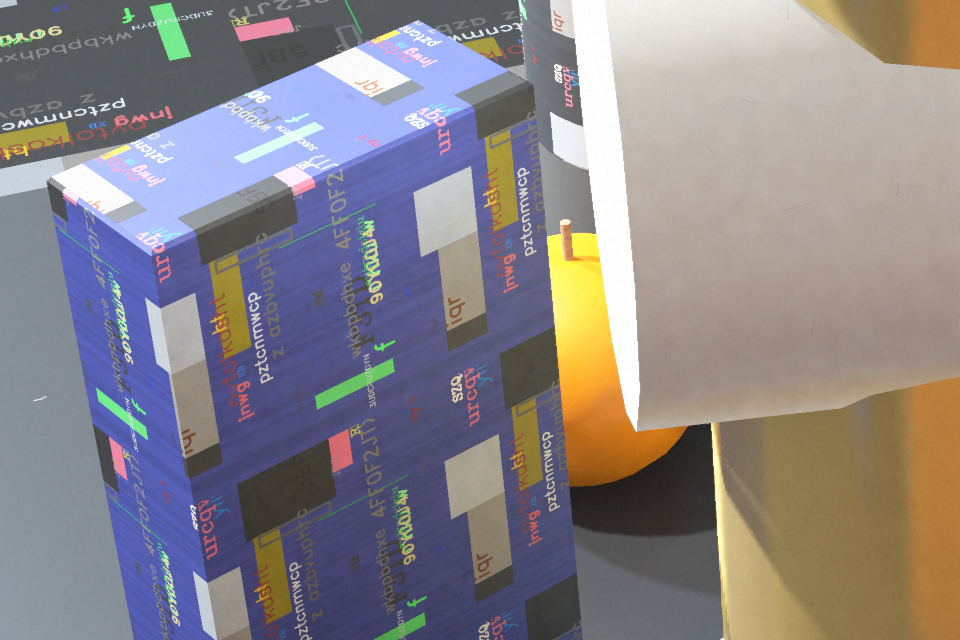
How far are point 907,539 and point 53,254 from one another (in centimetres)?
40.0

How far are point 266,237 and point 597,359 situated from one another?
177mm

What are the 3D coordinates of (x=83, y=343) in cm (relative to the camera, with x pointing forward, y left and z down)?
(58.9, 7.5, 0.4)

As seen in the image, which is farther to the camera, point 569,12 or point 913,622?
point 569,12

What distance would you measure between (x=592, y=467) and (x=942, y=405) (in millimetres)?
232

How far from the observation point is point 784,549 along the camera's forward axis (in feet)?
1.774

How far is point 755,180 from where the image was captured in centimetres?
47.3

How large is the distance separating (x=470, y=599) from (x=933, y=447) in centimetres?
14.5

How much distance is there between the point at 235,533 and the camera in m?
0.585

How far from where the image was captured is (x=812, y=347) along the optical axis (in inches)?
19.32

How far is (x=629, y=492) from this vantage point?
756mm

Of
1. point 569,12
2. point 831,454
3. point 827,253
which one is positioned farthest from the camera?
point 569,12

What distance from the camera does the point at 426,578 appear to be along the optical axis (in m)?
0.622

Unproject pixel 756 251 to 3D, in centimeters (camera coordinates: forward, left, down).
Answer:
(47.7, -4.2, -1.1)

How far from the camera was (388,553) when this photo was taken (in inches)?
24.13

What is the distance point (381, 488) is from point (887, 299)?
0.492ft

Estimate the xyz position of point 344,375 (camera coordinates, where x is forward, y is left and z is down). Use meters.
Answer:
(0.586, 0.026, 0.010)

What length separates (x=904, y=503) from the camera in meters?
0.522

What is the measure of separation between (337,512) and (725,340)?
13.4cm

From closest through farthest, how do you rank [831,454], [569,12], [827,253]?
[827,253]
[831,454]
[569,12]

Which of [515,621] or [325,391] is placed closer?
[325,391]

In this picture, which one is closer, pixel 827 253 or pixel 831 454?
pixel 827 253

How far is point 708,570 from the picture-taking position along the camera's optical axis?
2.387ft
